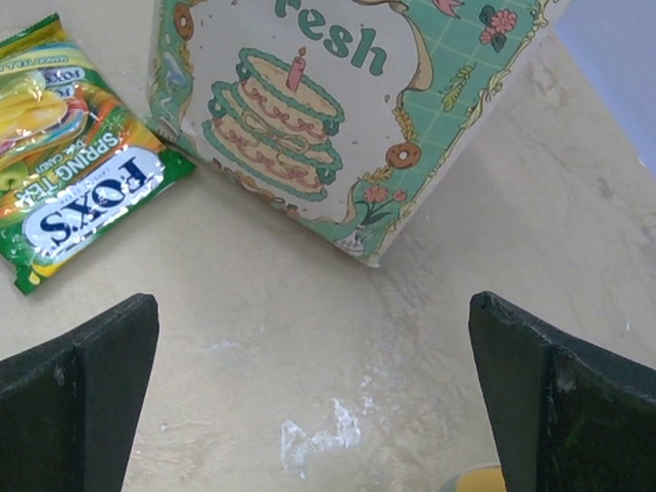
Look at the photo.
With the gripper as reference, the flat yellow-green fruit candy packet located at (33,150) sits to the left.
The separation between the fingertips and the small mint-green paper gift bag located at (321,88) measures 17.7 cm.
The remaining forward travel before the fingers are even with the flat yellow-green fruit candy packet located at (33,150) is 18.4 cm.
